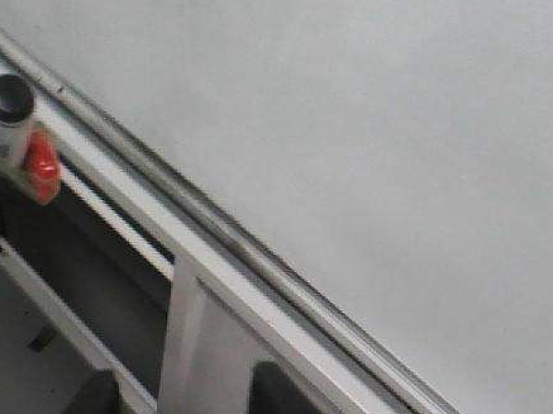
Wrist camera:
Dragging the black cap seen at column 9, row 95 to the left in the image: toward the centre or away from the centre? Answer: away from the centre
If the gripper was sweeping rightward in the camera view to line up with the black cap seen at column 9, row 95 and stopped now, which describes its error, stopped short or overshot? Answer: overshot
